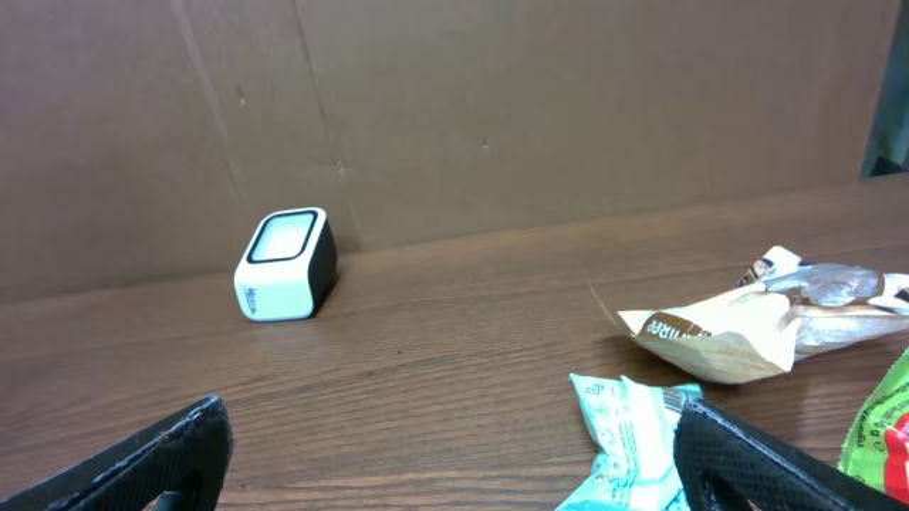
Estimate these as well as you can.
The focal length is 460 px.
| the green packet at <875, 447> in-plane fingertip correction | 0.192m to the right, then 0.095m down |
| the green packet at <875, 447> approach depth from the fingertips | 0.082m |
